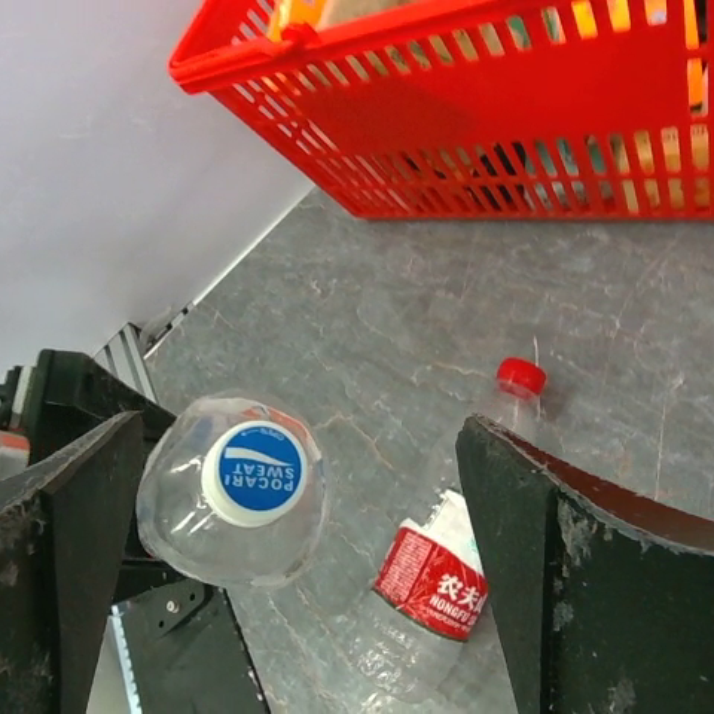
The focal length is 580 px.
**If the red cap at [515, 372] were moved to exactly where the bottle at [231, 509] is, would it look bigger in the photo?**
Yes.

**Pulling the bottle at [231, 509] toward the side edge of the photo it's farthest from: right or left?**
Right.

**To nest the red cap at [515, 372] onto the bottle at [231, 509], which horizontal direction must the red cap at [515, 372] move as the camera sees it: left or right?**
Left.

